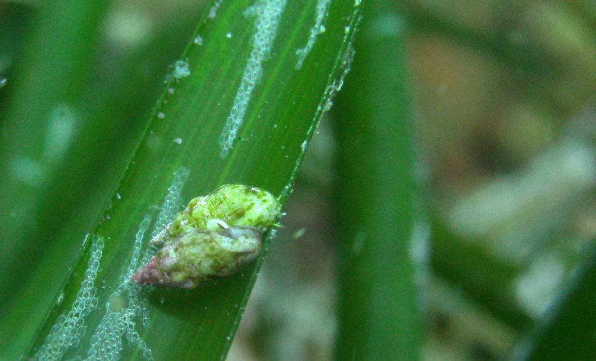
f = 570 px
the pair of snails width (real) - 0.006 m
the pair of snails tip-to-tip length - 0.011 m
